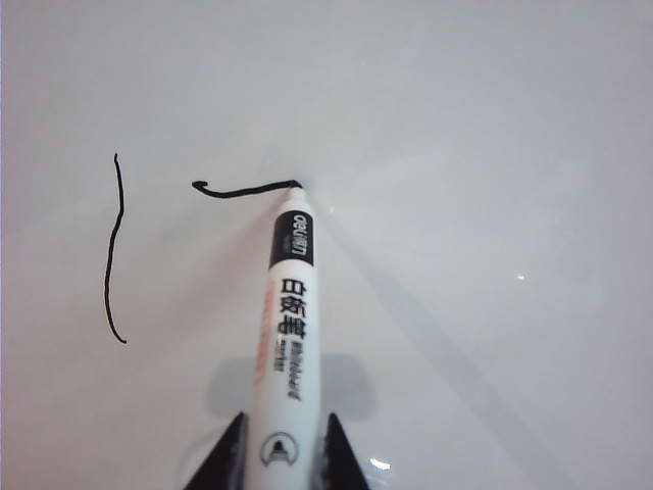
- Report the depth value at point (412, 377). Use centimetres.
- I'd estimate 20.6 cm.
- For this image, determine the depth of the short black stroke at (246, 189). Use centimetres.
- It's roughly 19.0 cm from the lens.
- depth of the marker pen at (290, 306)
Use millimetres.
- Around 120 mm.
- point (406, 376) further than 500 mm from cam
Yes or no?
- No
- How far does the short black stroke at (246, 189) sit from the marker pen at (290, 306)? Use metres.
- Best guess: 0.084 m.
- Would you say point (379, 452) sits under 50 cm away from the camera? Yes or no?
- Yes
